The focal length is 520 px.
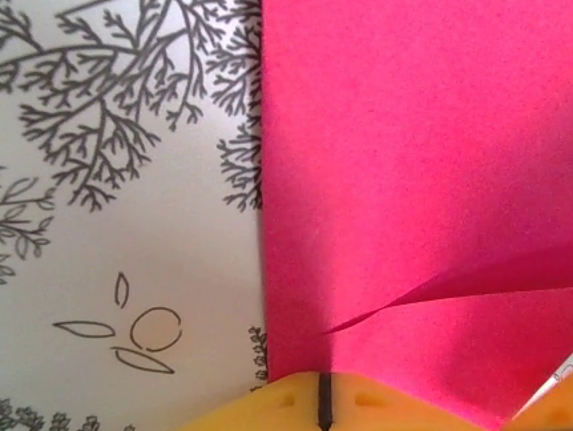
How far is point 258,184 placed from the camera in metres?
0.076

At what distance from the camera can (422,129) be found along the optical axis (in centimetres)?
8.6

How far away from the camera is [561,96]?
0.100 m

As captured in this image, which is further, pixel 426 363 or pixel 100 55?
pixel 426 363

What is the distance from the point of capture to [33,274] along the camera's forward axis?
65mm

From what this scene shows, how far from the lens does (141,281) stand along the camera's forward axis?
0.072 metres

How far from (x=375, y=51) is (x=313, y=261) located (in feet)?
0.112

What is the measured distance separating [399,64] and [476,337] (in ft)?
0.209

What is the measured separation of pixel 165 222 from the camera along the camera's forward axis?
0.071 m

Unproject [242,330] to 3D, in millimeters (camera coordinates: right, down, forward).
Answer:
(-7, 18, 83)

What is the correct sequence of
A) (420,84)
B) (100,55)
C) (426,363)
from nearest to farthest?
1. (100,55)
2. (420,84)
3. (426,363)

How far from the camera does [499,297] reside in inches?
4.32

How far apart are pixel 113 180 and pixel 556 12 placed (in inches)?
3.25

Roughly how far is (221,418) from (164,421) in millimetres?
12

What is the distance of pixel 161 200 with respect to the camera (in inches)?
2.75

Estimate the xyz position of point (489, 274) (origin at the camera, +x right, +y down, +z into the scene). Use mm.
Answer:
(43, 12, 107)

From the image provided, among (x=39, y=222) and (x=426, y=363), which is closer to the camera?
(x=39, y=222)

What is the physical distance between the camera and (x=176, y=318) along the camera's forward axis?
77mm

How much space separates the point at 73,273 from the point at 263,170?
2.9 centimetres

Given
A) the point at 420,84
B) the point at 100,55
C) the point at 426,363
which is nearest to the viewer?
the point at 100,55

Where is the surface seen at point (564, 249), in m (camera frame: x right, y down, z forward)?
(0.064, 0.008, 0.116)

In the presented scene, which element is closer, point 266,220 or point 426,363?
point 266,220

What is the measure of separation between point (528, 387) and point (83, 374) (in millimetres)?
105
